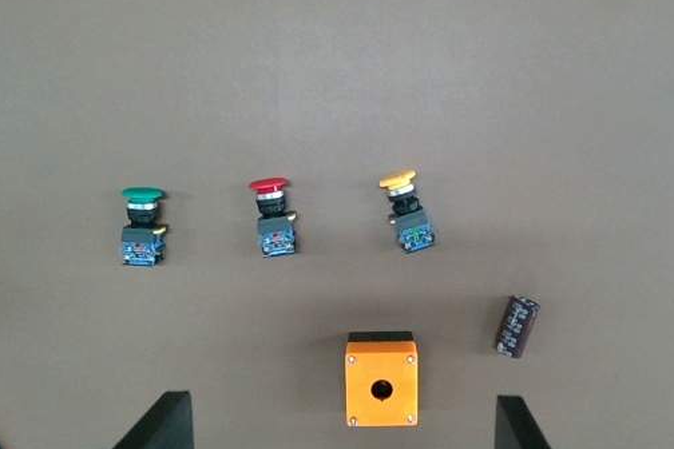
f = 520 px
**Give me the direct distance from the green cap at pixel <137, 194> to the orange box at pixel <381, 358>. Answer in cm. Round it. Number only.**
30

